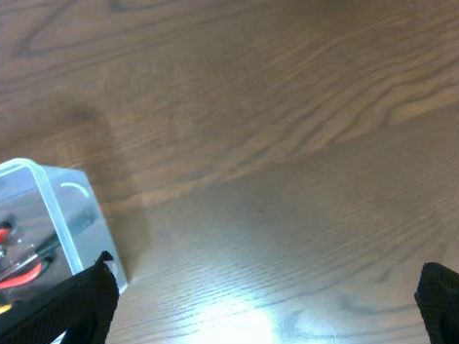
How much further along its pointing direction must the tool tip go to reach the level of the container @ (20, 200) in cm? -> Roughly 27.8 cm
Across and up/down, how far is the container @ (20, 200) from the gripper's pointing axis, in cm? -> Left 31.4 cm; down 12.7 cm
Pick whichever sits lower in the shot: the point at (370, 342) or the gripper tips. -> The point at (370, 342)
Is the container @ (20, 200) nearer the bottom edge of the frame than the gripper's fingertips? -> No
